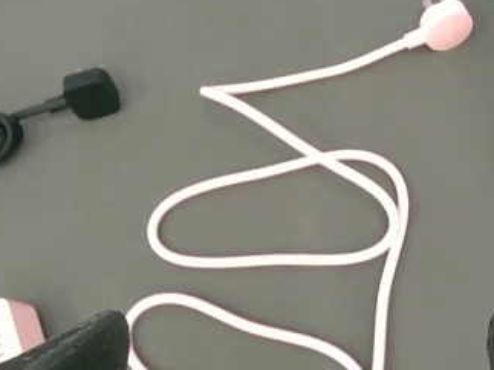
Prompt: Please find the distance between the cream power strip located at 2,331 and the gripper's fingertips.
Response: 30.5 cm

